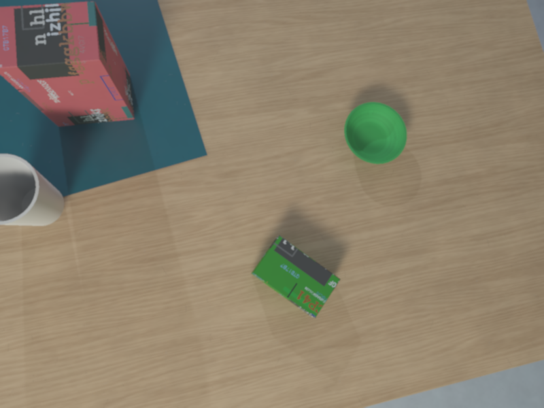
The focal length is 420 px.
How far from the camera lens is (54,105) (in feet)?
1.573

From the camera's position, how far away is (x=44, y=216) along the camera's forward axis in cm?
47.5

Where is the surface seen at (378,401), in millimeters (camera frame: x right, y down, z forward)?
(133, 247, 524)

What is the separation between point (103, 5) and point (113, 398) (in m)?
0.510

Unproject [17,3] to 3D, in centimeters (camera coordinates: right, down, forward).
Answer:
(-34.2, -26.9, 56.3)

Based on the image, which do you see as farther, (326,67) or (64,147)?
(326,67)

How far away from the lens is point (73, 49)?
1.317 feet

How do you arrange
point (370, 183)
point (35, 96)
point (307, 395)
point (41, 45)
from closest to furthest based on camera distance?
point (41, 45)
point (35, 96)
point (307, 395)
point (370, 183)

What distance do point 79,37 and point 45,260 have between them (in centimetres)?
26.9

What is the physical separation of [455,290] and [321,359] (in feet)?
0.659

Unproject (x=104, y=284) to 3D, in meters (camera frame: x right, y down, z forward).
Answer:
(-0.205, 0.099, 0.514)

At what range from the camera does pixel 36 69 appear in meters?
0.403

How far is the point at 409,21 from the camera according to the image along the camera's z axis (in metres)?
0.623

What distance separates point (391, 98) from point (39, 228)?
0.497 metres

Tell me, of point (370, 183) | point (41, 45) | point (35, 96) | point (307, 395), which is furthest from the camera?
point (370, 183)

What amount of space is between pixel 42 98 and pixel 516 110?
0.631 m

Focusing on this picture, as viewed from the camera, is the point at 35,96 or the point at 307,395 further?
the point at 307,395

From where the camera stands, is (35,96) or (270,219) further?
(270,219)

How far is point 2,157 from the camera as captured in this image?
17.02 inches

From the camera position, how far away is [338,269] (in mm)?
548

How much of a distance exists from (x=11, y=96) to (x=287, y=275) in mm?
422

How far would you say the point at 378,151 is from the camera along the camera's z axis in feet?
1.895

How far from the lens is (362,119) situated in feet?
1.905
